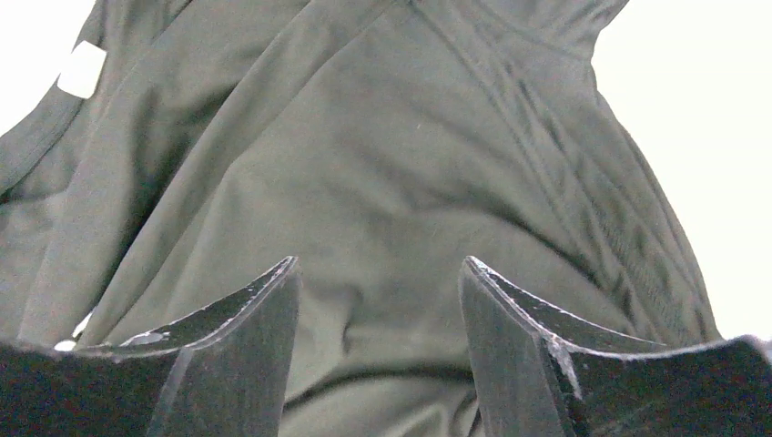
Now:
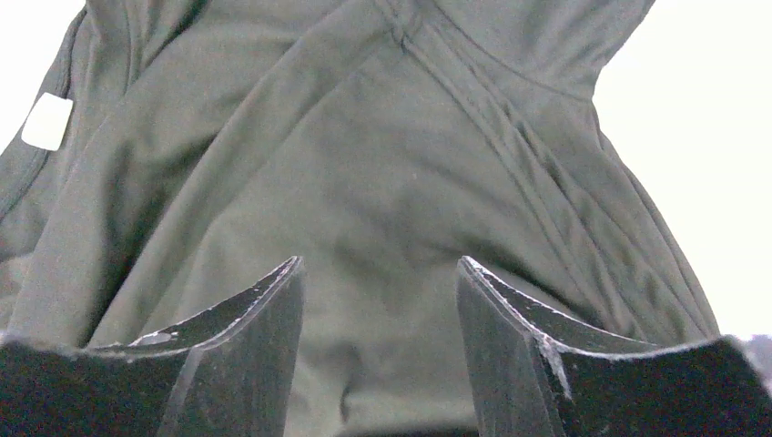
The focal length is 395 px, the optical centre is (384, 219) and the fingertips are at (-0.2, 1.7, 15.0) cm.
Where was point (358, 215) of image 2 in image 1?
[364, 162]
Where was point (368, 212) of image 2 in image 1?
[374, 159]
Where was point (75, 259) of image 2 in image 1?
[105, 195]
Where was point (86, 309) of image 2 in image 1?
[115, 242]
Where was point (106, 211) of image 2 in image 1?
[133, 153]
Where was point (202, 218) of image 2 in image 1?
[222, 161]
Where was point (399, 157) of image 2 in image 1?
[404, 109]
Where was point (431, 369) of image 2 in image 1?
[431, 306]
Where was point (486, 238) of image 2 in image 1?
[483, 187]
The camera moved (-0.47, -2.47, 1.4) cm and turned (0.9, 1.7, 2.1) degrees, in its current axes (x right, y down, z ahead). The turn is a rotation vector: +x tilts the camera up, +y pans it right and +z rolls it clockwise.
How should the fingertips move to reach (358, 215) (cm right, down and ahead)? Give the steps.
Same point in image 1: (364, 162)
Lens distortion: small
Corrected for the turn = (364, 162) rotated by (-0.9, -1.7, -2.1) degrees = (350, 169)
Shift in y = 169 - 215 = -46 px
Pixels from centre = 169 - 219 = -50 px
Depth = (focal length · move down - pixels from centre · move ahead) / shift = (395 · (-2.47) - (-50) · 1.4) / (-46) = (-975.65 - (-70)) / (-46) = -905.65 / (-46) = 19.7 cm
Right of the camera = (x - centre x) · depth / focal length = (358 - 384) · 19.7 / 395 = -1.3 cm
Down from the camera = (y - centre y) · depth / focal length = (215 - 219) · 19.7 / 395 = -0.2 cm
From the fingertips = (right, down, depth) - fingertips = (-1.3, -0.2, 19.7) - (-0.2, 1.7, 15.0) = (-1.1, -1.9, 4.7) cm
If I closed now, would that point be between the fingertips? no
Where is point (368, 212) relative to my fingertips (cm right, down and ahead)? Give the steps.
Same point in image 1: (374, 159)
Lens distortion: small
Corrected for the turn = (374, 159) rotated by (-0.9, -1.7, -2.1) degrees = (360, 166)
Shift in y = 166 - 212 = -46 px
Pixels from centre = 166 - 219 = -53 px
Depth = (focal length · move down - pixels from centre · move ahead) / shift = (395 · (-2.47) - (-53) · 1.4) / (-46) = (-975.65 - (-74.2)) / (-46) = -901.45 / (-46) = 19.6 cm
Right of the camera = (x - centre x) · depth / focal length = (368 - 384) · 19.6 / 395 = -0.8 cm
Down from the camera = (y - centre y) · depth / focal length = (212 - 219) · 19.6 / 395 = -0.3 cm
From the fingertips = (right, down, depth) - fingertips = (-0.8, -0.3, 19.6) - (-0.2, 1.7, 15.0) = (-0.6, -2.0, 4.6) cm
If I closed now, would that point be between the fingertips? no
